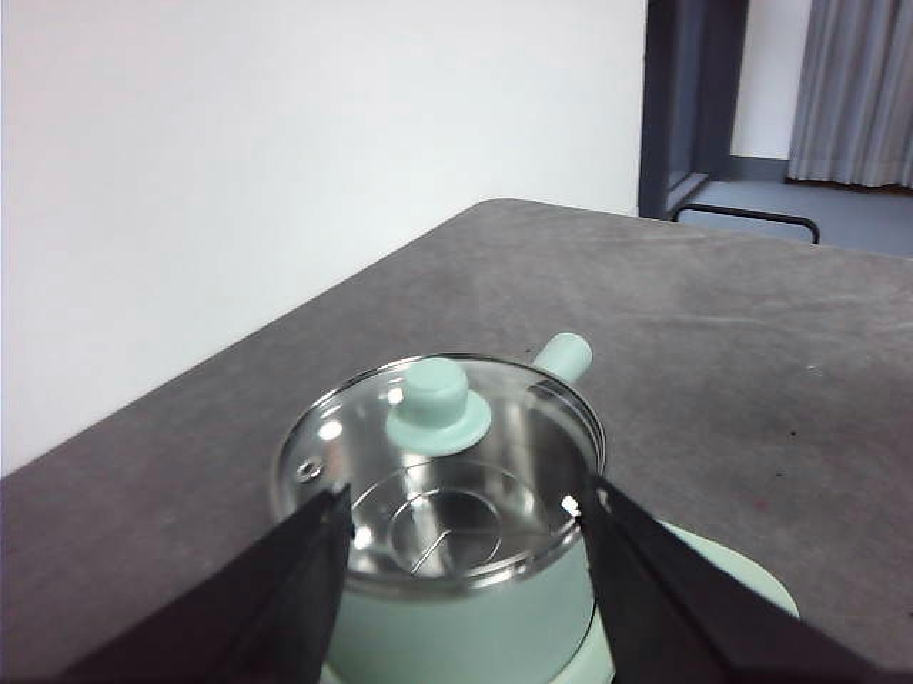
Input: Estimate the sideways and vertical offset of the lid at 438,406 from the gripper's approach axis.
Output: 1.4 cm to the left; 5.6 cm down.
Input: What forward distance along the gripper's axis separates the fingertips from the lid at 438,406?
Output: ~15.4 cm.
